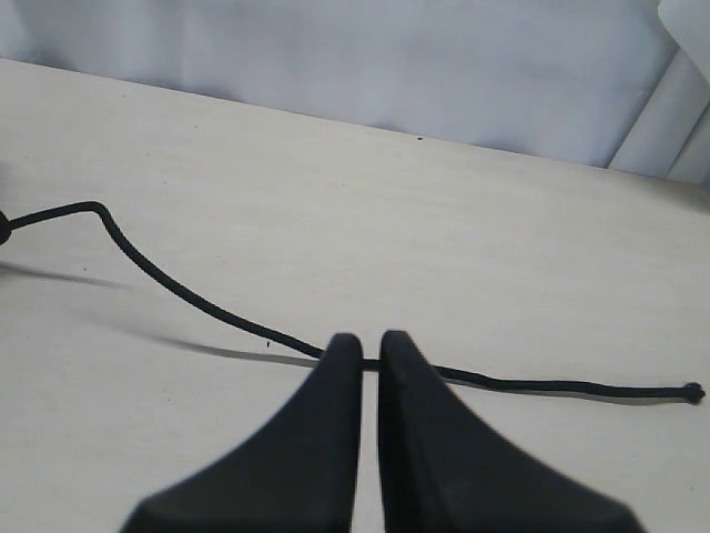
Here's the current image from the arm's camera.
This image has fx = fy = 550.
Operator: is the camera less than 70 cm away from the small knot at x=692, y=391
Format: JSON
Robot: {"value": true}
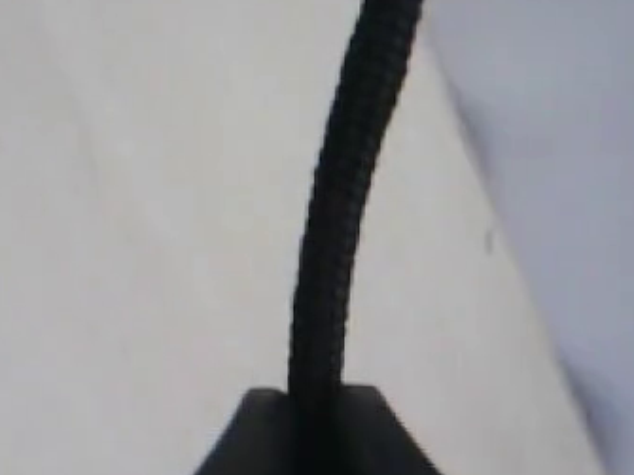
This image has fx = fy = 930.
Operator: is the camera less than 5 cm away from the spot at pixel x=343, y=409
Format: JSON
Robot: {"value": false}
